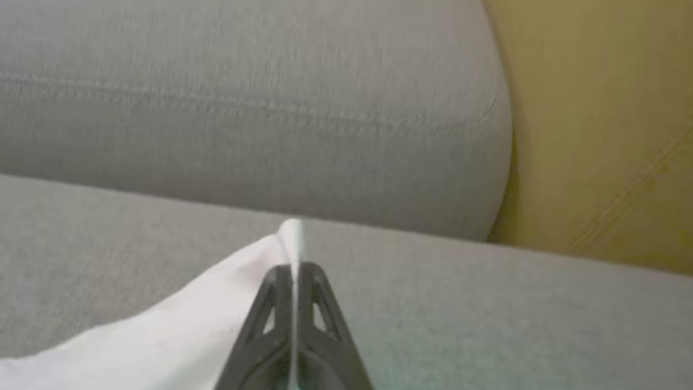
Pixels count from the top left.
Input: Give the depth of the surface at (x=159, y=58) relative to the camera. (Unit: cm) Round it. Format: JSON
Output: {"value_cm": 29}
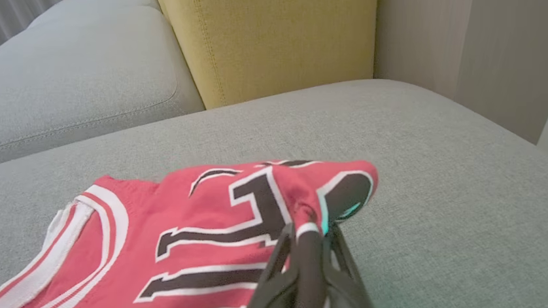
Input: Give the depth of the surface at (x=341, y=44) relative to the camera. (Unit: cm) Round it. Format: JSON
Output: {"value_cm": 56}
